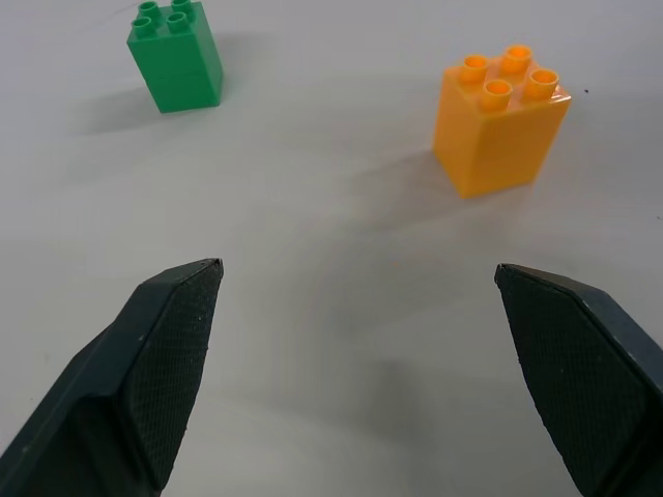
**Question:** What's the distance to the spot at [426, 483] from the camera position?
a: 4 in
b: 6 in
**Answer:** a

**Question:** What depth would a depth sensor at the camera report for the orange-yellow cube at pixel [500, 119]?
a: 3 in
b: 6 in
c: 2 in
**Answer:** b

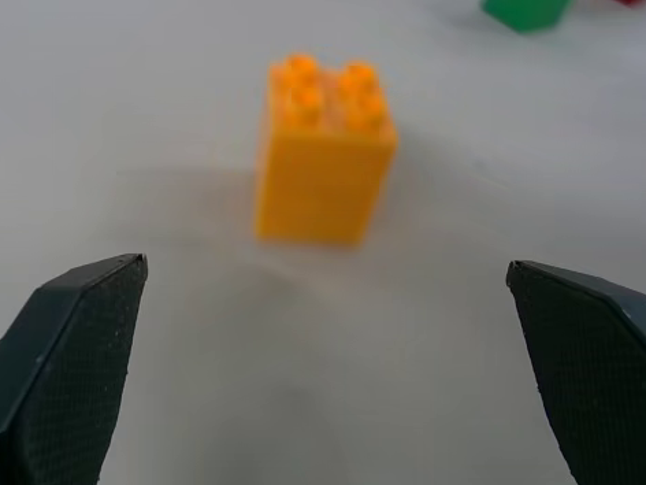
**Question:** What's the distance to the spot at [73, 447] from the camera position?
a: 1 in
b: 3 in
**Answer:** b

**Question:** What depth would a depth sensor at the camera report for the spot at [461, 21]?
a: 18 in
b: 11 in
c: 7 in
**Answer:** b

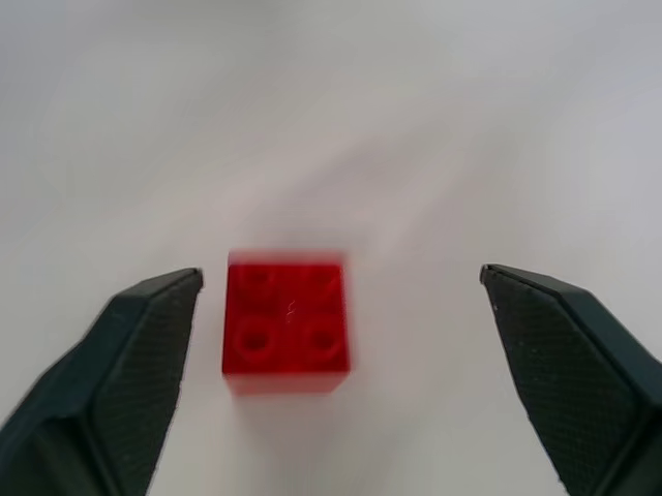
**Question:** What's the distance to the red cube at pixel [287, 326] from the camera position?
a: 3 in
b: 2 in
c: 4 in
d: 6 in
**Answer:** c

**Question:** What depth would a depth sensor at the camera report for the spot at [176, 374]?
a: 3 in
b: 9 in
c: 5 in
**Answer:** a

